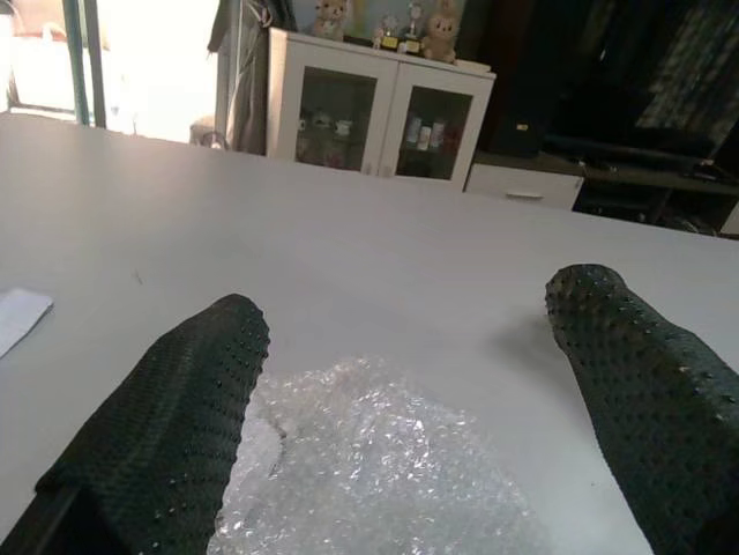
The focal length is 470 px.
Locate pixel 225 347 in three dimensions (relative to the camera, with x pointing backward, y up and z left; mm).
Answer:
(-80, -12, 25)

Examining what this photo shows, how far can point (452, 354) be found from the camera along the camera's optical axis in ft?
1.197

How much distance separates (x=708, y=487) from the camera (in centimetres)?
6.0

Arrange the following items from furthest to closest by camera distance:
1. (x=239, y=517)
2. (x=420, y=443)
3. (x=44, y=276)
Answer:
(x=44, y=276), (x=420, y=443), (x=239, y=517)

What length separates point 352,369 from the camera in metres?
0.322

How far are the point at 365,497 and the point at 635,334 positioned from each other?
0.188m

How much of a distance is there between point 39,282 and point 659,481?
0.414 meters

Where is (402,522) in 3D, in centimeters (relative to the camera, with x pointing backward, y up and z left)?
(-22.6, -11.7, -1.5)

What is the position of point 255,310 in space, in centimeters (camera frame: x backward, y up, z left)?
(-9.6, -0.7, 2.3)

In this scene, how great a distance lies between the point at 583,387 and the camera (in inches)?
3.50

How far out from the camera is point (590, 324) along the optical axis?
0.288 feet

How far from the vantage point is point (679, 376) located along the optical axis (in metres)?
0.066

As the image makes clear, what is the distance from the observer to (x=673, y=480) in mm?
64

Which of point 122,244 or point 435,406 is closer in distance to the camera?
point 435,406

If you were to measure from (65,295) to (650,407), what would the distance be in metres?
0.389

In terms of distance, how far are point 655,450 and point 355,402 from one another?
0.230 metres

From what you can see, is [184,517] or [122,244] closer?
[184,517]

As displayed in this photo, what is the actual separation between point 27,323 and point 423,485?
0.271m

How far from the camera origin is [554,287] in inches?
4.03

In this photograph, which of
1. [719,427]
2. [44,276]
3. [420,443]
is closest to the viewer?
[719,427]

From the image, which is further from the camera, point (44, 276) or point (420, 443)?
point (44, 276)

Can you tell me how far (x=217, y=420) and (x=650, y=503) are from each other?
66 mm

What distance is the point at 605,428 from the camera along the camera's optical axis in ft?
0.264
